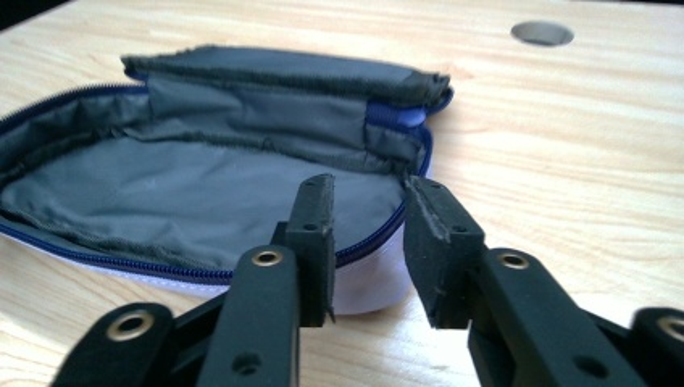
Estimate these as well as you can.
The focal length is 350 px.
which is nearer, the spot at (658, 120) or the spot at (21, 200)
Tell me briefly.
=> That's the spot at (21, 200).
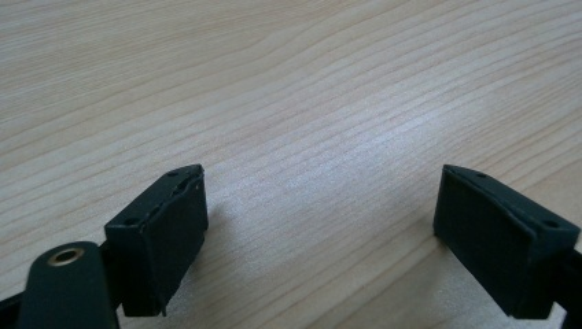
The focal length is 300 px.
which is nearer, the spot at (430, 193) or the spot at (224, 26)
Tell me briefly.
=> That's the spot at (430, 193).
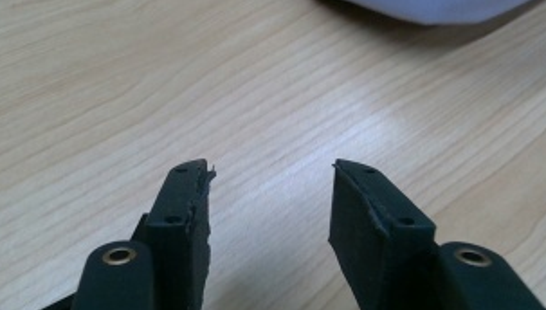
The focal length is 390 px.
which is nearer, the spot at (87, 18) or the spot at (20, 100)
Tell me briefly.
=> That's the spot at (20, 100).
